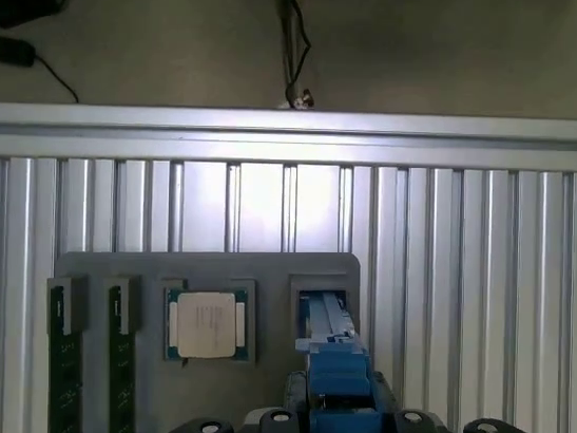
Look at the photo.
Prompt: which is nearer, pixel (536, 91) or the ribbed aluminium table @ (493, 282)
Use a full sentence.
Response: Of the two, pixel (536, 91) and the ribbed aluminium table @ (493, 282), the one nearest the camera is the ribbed aluminium table @ (493, 282).

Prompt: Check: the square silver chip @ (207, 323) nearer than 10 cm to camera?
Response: nope

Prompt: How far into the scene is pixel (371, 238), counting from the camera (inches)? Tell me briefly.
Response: Pixel (371, 238) sits 11.4 in from the camera.

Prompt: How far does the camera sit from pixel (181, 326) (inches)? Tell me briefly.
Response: In camera coordinates, pixel (181, 326) has a depth of 10.5 in.

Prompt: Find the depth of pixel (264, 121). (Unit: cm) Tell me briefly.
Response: The camera sees pixel (264, 121) at a depth of 29.3 cm.

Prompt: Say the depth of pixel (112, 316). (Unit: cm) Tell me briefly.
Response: Pixel (112, 316) lies at roughly 25.7 cm from the camera.

